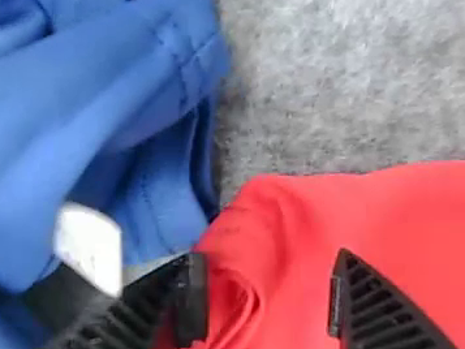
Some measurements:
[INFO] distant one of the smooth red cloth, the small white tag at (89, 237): The smooth red cloth
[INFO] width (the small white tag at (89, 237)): 0.6 in
